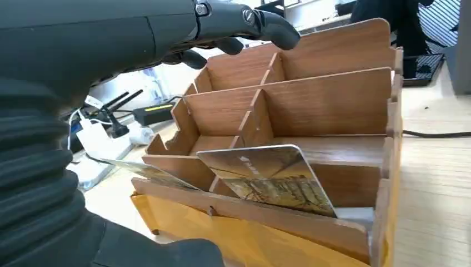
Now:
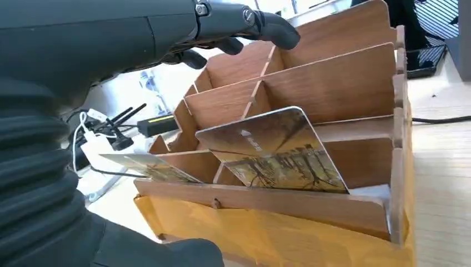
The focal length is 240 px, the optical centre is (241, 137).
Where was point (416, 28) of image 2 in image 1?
[418, 32]
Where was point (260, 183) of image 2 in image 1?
[255, 198]
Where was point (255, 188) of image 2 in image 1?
[249, 201]
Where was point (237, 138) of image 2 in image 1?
[236, 162]
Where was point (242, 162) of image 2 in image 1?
[239, 180]
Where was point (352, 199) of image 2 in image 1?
[339, 224]
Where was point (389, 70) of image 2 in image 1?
[385, 93]
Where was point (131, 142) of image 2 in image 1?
[127, 130]
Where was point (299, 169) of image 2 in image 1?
[292, 192]
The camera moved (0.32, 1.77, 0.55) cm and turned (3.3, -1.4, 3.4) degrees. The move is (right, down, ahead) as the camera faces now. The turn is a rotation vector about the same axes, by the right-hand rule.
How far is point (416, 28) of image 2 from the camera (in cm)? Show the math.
Match in image 1: (418, 32)
Lens distortion: small
Corrected for the turn = (418, 32) rotated by (-3.3, 1.4, -3.4) degrees = (417, 36)
Parallax in y = 36 - 28 = 8 px, too small to triangulate
Depth: about 64.9 cm
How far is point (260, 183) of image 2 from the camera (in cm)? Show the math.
Match in image 1: (255, 198)
Lens distortion: small
Corrected for the turn = (255, 198) rotated by (-3.3, 1.4, -3.4) degrees = (265, 212)
Parallax in y = 212 - 183 = 29 px
Pixels from centre = 212 - 137 = 75 px
Depth = (focal length * move down - pixels from centre * move ahead) / parallax = (240 * 1.77 - 75 * 0.55) / 29 = (424.8 - 41.25) / 29 = 383.55 / 29 = 13.2 cm
